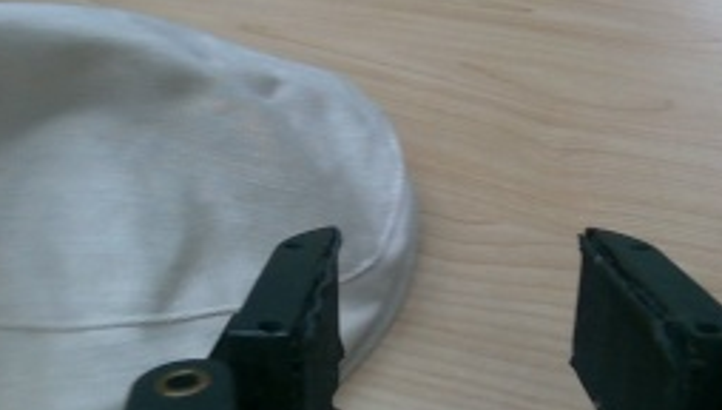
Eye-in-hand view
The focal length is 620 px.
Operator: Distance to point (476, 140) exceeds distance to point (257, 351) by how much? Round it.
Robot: About 19 centimetres further away.
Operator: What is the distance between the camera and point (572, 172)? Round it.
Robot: I'd estimate 25 centimetres.
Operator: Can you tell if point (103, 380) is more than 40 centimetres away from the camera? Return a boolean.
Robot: false
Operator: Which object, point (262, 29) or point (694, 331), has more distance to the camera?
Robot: Point (262, 29) sits farther back.
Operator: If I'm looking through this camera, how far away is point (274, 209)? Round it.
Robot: The camera is 21 centimetres from point (274, 209).
